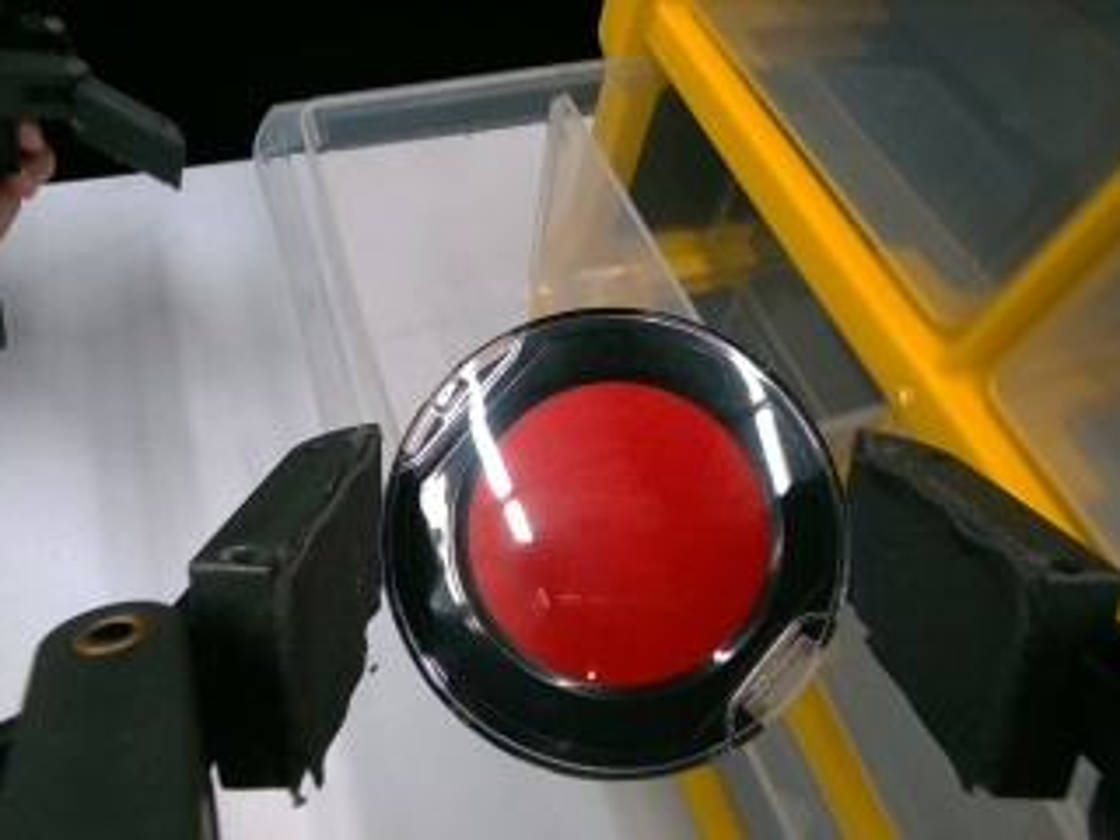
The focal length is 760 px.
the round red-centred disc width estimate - 3 centimetres
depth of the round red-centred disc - 9 centimetres
